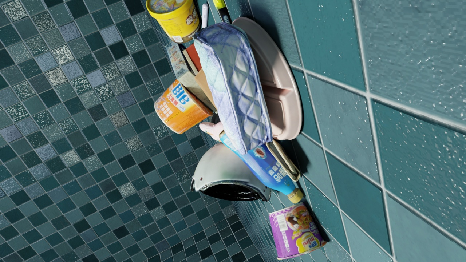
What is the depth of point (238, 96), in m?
0.501
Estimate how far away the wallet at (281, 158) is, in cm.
63.5
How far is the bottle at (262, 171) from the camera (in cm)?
70.4
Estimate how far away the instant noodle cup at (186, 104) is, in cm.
96.2
